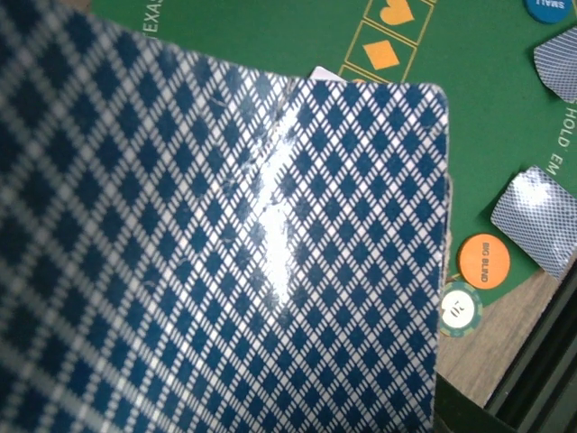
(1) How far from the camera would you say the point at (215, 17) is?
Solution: Estimated at 0.295 m.
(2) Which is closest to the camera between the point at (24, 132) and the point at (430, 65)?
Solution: The closer one is the point at (24, 132).
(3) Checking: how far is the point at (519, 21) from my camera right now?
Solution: 0.332 m, roughly.
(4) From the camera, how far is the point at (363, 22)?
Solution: I'd estimate 0.311 m.
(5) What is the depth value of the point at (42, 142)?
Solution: 0.040 m.
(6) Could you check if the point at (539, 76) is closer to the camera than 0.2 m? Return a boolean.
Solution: False
